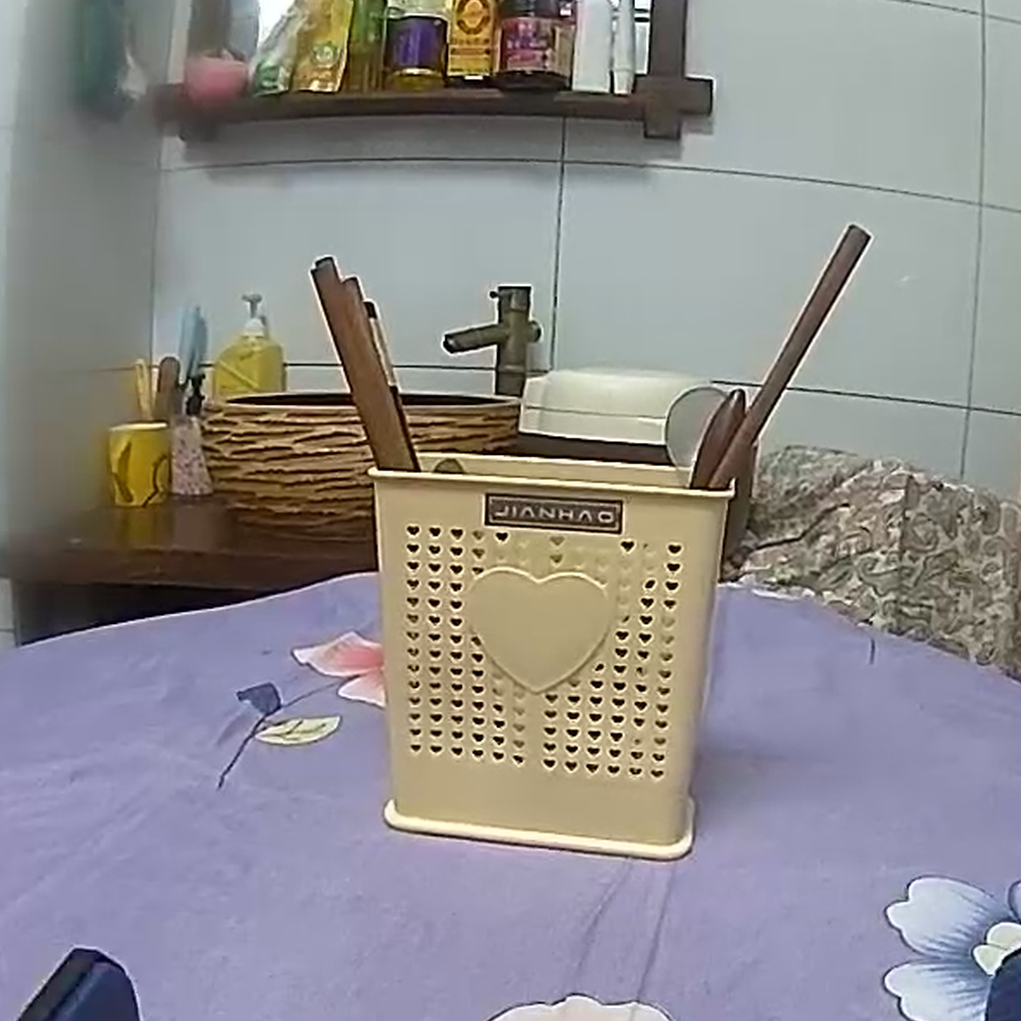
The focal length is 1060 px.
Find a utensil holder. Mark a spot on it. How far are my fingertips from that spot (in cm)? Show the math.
Where the fingertips would meet: pixel (569, 943), depth: about 12.9 cm
Utensil holder: pixel (544, 601), depth: about 40.9 cm
Forward = object depth - fingertip depth = 40.9 - 12.9 = 28.0 cm
Right of the fingertips: about -0.8 cm
Down from the fingertips: about -5.6 cm
Distance = sqrt(forward^2 + right^2 + down^2) = sqrt(28.0^2 + (-0.8)^2 + (-5.6)^2) = 28.6 cm
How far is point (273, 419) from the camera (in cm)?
102.6
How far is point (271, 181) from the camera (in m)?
1.359
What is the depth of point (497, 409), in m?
1.105
